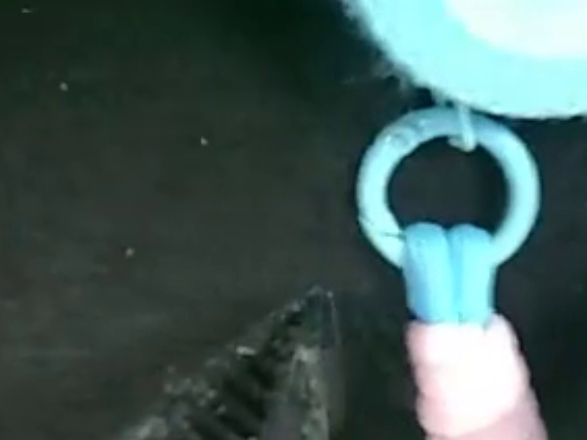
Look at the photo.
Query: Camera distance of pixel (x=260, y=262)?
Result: 138mm.
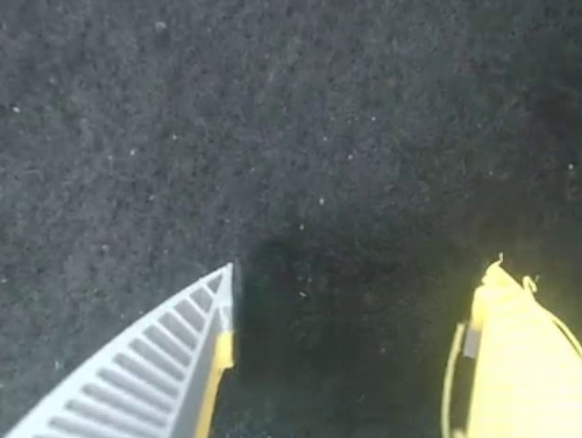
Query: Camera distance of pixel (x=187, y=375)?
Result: 99mm.
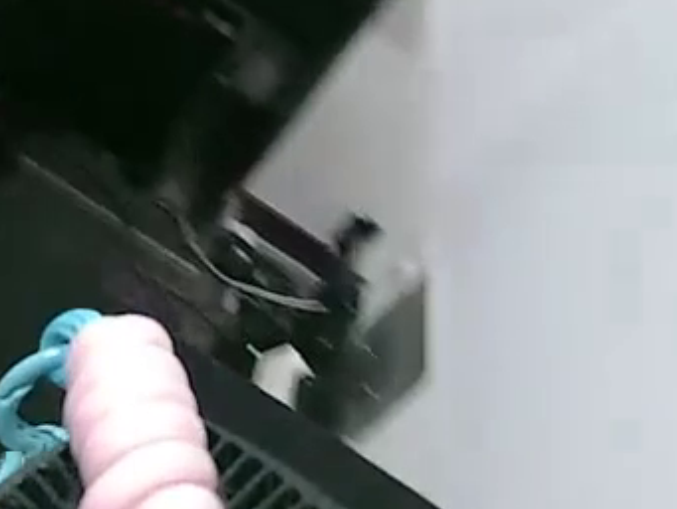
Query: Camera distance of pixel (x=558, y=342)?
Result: 986mm.
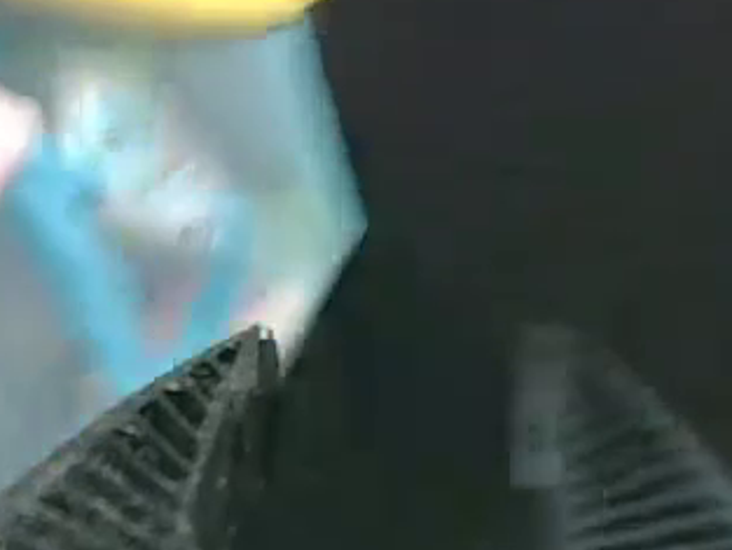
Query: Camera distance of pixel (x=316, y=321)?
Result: 320mm.
